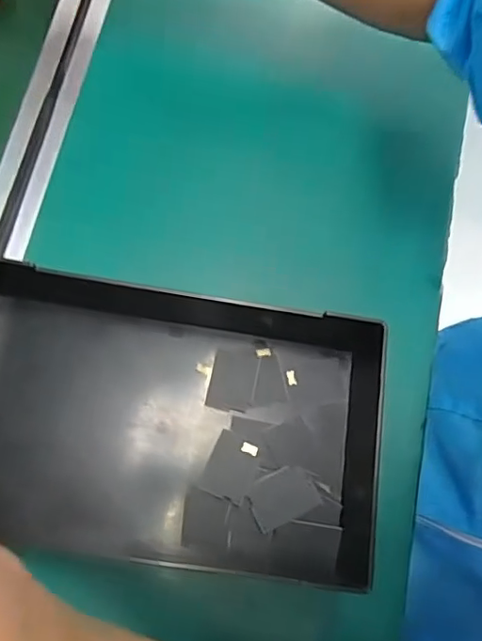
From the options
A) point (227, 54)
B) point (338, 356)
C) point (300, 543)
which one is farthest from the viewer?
point (227, 54)

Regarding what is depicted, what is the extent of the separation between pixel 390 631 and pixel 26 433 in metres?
0.284

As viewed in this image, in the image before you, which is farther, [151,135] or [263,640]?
[151,135]

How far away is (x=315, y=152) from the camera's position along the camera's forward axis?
1.725 feet

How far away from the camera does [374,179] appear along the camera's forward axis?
51.3cm

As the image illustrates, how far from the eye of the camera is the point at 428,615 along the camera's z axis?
366 mm

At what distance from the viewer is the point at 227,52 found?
50.2 centimetres

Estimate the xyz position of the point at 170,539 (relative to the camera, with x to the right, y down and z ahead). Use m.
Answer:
(-0.044, 0.137, 0.316)

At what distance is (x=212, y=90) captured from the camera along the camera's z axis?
1.687ft

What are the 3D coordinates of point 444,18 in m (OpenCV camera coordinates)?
(0.119, -0.174, 0.359)

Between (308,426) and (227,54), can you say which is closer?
(308,426)

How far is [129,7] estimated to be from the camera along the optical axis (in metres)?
0.474

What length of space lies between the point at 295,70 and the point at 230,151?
0.278 feet

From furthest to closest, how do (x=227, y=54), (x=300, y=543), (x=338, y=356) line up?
(x=227, y=54)
(x=338, y=356)
(x=300, y=543)

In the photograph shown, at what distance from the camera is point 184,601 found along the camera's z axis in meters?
0.341

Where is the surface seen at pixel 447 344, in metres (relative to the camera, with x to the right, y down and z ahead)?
(0.183, 0.027, 0.499)

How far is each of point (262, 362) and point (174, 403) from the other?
0.215 ft

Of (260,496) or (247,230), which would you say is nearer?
(260,496)

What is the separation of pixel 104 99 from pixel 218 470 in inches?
13.75

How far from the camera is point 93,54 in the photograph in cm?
48.7

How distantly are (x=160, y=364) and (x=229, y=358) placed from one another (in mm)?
47

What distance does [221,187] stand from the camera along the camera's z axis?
533mm

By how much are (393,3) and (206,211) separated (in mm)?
213
